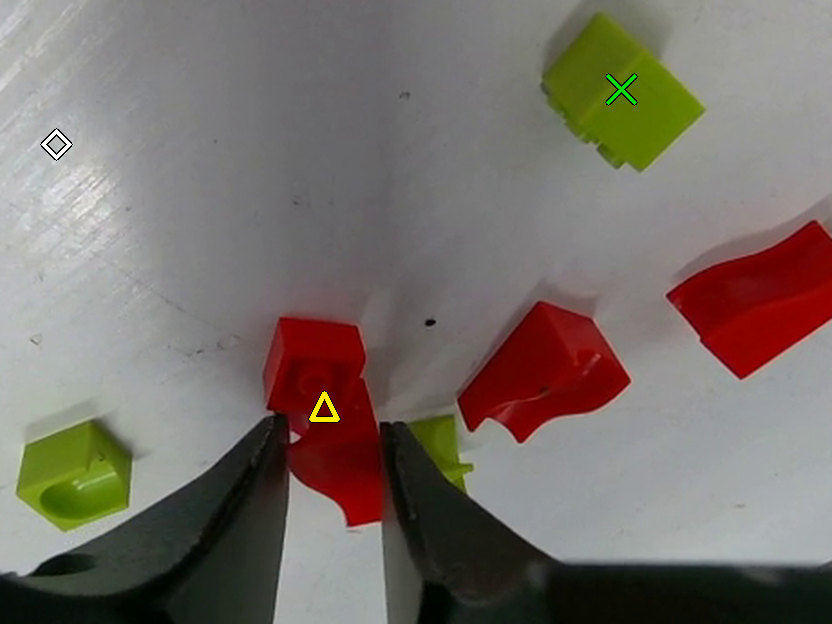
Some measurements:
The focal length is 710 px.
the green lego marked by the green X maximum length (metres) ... 0.02
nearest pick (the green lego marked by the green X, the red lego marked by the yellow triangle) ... green lego
